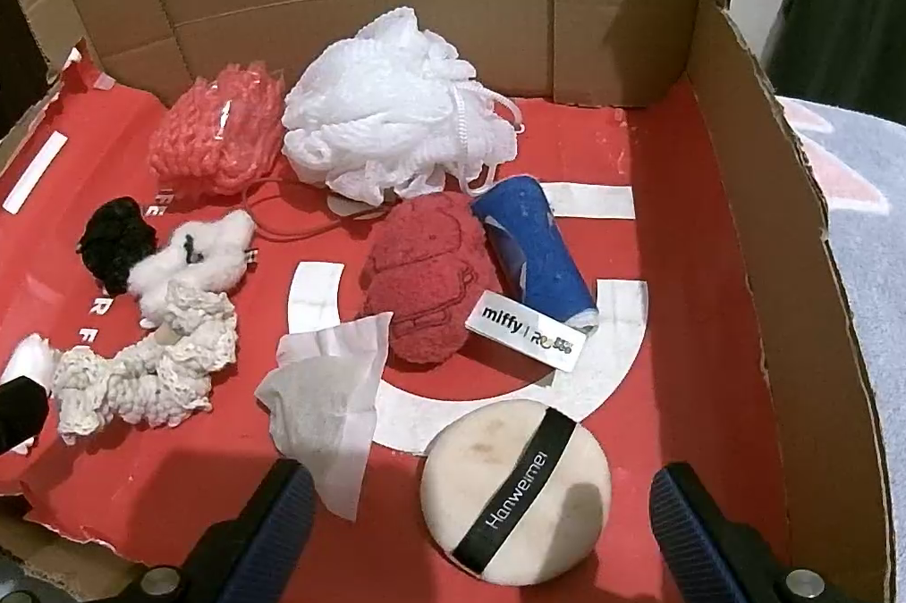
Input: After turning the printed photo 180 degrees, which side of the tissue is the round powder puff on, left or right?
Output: Left.
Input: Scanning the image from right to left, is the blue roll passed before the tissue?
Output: Yes.
